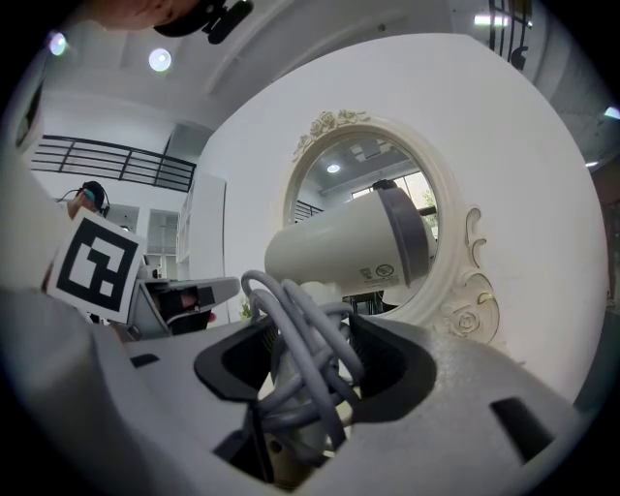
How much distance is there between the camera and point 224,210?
104.9cm

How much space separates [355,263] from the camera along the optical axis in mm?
99

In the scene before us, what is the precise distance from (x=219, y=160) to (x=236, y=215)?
109.0 centimetres

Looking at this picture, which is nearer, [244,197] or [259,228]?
[259,228]

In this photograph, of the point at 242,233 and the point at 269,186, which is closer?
the point at 269,186

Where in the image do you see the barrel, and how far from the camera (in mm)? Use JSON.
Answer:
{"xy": [354, 243], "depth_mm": 98}

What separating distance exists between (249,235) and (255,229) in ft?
0.221

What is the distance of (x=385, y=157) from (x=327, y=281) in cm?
41.6

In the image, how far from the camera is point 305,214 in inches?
20.39

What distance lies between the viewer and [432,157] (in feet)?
0.801

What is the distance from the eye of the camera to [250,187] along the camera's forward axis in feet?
2.510

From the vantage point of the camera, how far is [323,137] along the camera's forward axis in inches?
16.98

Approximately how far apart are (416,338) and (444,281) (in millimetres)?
278

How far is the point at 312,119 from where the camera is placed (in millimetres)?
483

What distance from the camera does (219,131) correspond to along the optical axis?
1.766 m

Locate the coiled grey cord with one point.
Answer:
(302, 355)

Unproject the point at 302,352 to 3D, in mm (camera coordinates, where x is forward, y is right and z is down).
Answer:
(72, -5, 62)

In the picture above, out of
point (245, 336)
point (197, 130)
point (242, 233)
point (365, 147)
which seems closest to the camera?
point (245, 336)

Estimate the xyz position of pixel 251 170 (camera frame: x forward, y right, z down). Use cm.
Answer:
(78.4, -36.0, -43.3)
